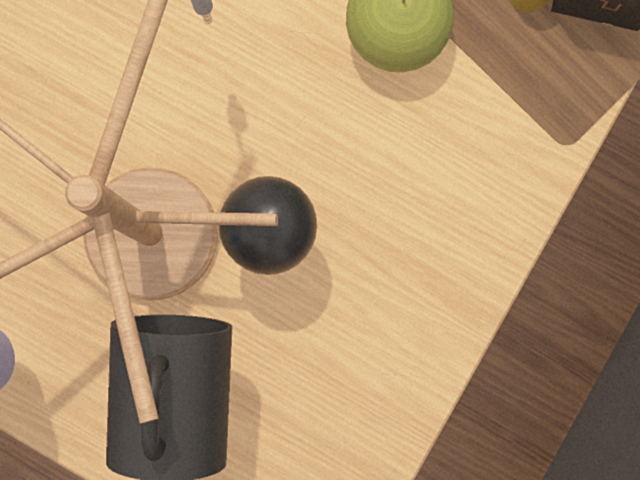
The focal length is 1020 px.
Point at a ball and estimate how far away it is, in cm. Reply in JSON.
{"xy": [270, 240], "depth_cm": 65.3}
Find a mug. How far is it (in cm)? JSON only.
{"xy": [182, 404], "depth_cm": 61.2}
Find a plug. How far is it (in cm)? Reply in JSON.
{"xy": [203, 9], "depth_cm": 64.7}
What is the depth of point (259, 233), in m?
0.652
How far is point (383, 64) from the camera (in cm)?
73.8
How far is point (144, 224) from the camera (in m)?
0.682
